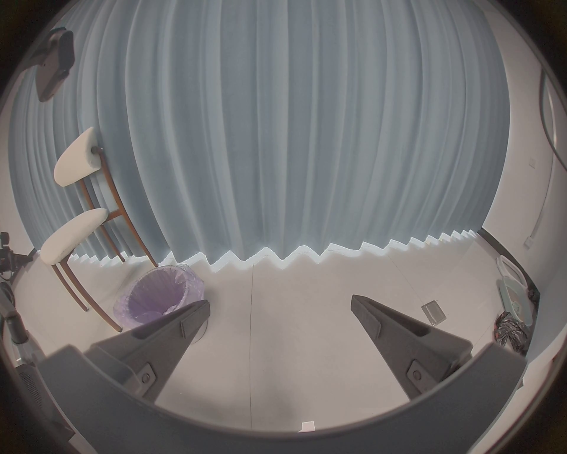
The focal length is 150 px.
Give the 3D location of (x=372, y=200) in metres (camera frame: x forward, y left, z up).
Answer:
(0.654, -0.420, 0.125)

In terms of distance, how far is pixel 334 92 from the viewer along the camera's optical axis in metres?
0.395

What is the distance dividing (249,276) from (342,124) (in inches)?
29.36

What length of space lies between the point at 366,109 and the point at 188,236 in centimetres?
99.7

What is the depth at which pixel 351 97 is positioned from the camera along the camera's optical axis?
0.406m

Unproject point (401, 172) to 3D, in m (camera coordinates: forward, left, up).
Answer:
(0.575, -0.543, 0.251)

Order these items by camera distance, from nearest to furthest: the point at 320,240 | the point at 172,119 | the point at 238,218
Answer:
1. the point at 172,119
2. the point at 238,218
3. the point at 320,240

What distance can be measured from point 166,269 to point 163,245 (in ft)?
1.393

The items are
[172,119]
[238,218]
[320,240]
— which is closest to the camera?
[172,119]

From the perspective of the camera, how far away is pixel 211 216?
2.197 ft

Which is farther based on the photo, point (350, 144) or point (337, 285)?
point (337, 285)

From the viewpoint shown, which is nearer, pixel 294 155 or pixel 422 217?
pixel 294 155

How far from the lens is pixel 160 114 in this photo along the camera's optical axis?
0.421 m

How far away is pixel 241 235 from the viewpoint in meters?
0.680

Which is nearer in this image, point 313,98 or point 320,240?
point 313,98

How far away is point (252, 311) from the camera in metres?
0.565

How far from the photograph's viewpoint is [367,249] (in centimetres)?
82.2

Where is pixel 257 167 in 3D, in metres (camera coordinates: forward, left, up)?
(0.608, 0.108, 0.247)

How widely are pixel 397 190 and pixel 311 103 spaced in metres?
0.559

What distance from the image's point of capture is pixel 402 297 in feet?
1.784

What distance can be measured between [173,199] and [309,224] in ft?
2.176

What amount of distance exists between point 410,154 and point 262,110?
0.648 metres

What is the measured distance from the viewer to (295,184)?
610mm
